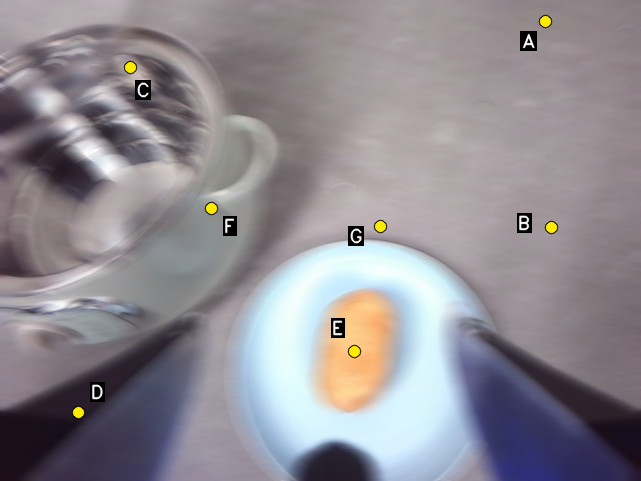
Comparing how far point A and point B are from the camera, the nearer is point B.
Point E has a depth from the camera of 321 mm.
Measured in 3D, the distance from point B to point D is 411 mm.
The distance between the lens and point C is 383 mm.
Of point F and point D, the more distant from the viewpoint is point F.
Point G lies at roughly 422 mm from the camera.
